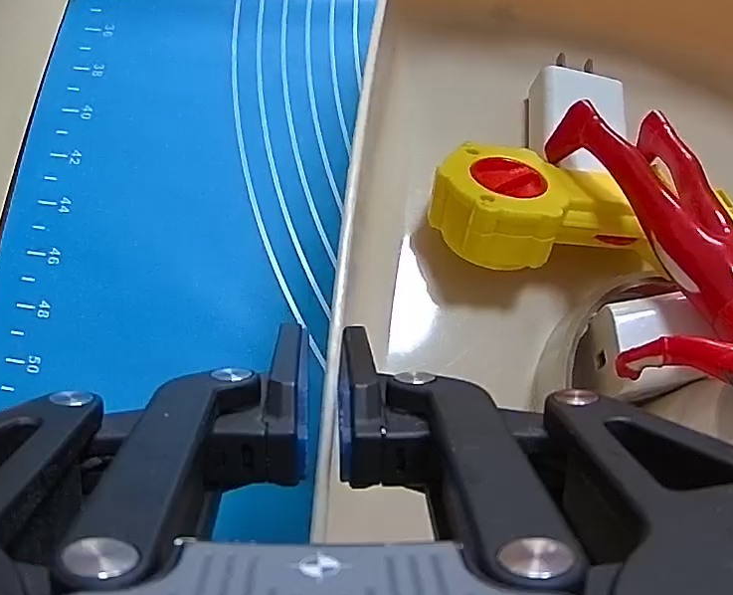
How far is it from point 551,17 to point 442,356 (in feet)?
0.493

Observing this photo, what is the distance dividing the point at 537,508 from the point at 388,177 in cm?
20.1

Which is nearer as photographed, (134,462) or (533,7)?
(134,462)

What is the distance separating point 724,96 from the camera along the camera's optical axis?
29.9 centimetres

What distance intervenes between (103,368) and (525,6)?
0.216 metres

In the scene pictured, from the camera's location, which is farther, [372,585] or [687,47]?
[687,47]

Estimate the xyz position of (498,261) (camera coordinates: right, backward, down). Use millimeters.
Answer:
(43, -239, -11)

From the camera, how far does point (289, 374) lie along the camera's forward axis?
0.115m

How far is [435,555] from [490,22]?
10.44 inches

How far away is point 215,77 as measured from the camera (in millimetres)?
276

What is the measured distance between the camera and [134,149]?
262 mm

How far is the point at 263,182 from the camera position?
26.5 cm

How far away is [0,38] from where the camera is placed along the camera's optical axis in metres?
0.769

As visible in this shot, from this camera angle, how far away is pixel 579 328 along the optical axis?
25.8 cm

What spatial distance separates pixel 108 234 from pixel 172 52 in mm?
81

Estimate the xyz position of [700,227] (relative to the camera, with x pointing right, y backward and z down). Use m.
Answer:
(0.099, -0.205, -0.018)

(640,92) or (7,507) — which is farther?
(640,92)

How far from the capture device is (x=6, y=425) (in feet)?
0.281

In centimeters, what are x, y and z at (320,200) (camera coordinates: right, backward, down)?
(-1.6, -26.5, -3.5)

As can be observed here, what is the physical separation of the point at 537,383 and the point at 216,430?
0.175m

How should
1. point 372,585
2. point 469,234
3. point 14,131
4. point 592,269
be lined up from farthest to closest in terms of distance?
point 14,131 > point 592,269 > point 469,234 > point 372,585

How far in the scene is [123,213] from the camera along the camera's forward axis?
0.832 feet

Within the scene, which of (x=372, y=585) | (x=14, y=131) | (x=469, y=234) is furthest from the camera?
(x=14, y=131)
